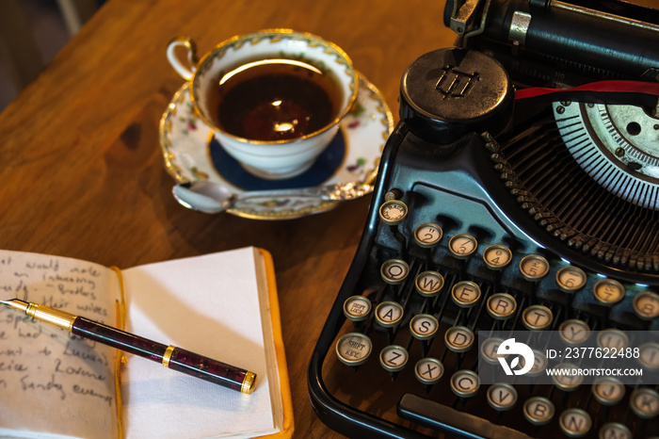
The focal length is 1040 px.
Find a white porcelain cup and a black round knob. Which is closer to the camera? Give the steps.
White porcelain cup: pixel (257, 52), depth ≈ 67.1 cm
Black round knob: pixel (456, 95), depth ≈ 54.4 cm
Compare the depths: 54.4 < 67.1
Closer to the camera: black round knob
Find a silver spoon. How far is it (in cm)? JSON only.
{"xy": [228, 199], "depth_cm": 62.2}
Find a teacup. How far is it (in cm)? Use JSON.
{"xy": [270, 97], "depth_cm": 65.3}
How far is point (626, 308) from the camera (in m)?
0.529
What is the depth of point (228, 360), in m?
0.570
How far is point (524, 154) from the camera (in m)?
0.564
